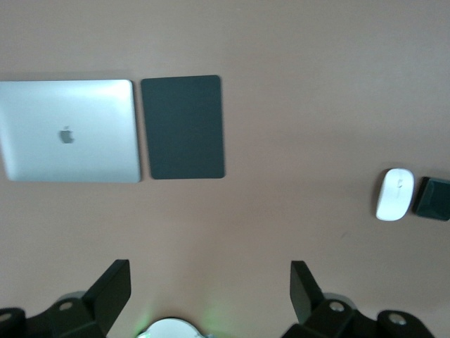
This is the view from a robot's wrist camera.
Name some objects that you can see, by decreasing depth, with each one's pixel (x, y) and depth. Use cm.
- silver laptop: [65, 130], 56.5 cm
- black box: [432, 201], 55.7 cm
- dark mouse pad: [183, 115], 55.3 cm
- white computer mouse: [396, 190], 54.5 cm

